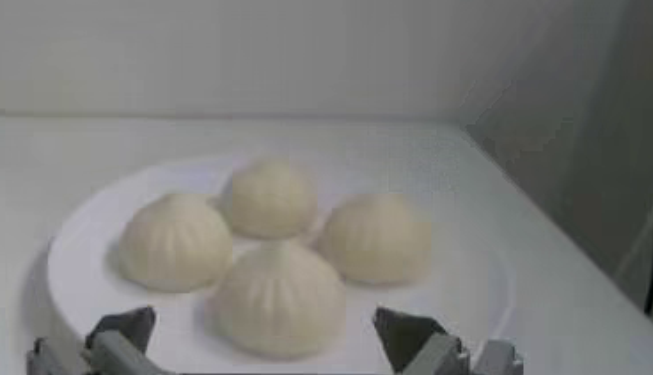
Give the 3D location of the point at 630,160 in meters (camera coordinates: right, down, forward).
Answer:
(0.368, -0.033, 0.775)

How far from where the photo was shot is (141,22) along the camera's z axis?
60.5cm

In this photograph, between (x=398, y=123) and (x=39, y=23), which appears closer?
(x=39, y=23)

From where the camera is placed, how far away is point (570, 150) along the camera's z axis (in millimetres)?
756

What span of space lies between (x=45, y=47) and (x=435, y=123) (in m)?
0.457

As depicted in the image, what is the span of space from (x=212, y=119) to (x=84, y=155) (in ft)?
0.543

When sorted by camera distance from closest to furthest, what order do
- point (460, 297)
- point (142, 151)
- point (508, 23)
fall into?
point (460, 297) < point (142, 151) < point (508, 23)

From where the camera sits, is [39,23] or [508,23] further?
[508,23]

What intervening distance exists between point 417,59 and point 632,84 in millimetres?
257

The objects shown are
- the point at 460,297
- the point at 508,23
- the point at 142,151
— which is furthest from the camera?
the point at 508,23

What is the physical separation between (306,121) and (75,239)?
1.182ft

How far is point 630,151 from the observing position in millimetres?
770

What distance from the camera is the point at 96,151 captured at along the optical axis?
56.0 cm

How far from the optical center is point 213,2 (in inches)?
23.97

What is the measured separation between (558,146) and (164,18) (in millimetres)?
491

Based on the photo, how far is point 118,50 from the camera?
2.017 feet

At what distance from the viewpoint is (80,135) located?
1.945ft

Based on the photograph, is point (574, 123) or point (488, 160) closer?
point (488, 160)

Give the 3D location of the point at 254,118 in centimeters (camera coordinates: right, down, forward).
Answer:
(-8.6, -8.1, 67.7)

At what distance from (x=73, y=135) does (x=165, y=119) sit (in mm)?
110

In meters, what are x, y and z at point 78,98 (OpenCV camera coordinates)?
(-0.284, -0.102, 0.631)

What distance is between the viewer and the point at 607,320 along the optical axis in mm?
416

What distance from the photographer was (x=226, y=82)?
64.9cm
